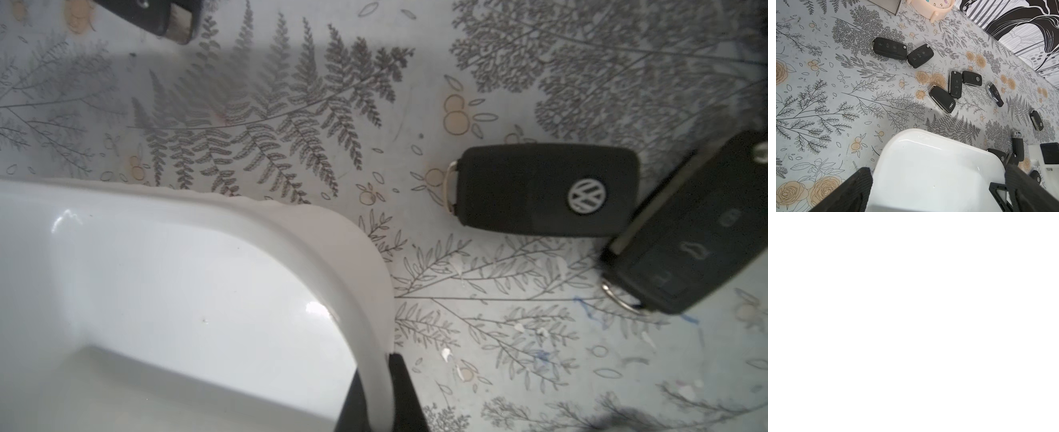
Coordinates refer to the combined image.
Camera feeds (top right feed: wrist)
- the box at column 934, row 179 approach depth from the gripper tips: 0.11 m
